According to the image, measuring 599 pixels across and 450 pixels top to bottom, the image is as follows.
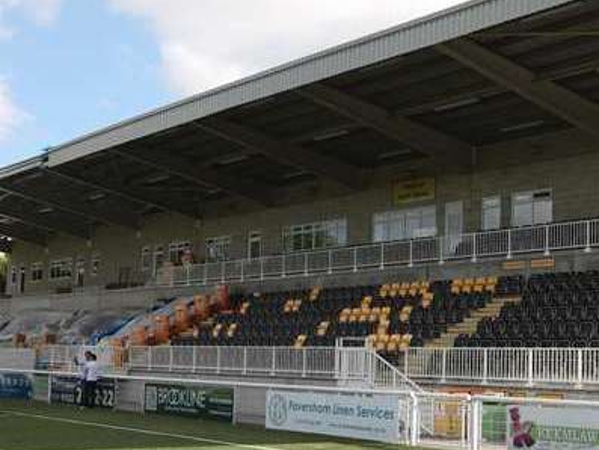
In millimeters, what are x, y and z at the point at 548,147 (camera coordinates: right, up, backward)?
(7822, 2448, -32789)

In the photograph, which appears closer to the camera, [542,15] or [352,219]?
[542,15]

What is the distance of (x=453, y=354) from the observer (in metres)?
24.3

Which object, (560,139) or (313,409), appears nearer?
(313,409)

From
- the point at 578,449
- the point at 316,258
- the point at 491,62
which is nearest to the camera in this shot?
the point at 578,449

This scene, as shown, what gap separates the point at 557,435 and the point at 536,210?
56.6 ft

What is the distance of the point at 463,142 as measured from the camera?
35.1 meters

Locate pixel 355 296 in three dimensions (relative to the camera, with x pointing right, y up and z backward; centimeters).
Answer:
(183, -234, -3443)

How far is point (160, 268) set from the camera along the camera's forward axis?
49.6 meters

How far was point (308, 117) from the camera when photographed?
34.5 metres

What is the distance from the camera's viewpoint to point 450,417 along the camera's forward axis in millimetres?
18459

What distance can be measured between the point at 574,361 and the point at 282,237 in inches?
951

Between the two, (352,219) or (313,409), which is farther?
(352,219)

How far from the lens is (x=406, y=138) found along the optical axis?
33.0 m

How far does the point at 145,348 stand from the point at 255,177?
12113 mm

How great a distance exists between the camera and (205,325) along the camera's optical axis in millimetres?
38470

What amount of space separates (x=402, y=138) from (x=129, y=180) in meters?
17.3

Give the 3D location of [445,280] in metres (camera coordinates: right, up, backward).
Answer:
(4.45, -1.68, -31.91)

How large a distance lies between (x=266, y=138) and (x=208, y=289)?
28.8 feet

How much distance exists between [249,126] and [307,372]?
36.4 ft

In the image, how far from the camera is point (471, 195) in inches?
1402

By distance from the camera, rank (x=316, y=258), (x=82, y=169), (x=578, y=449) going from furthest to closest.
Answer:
(x=82, y=169)
(x=316, y=258)
(x=578, y=449)

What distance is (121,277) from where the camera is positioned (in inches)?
2193
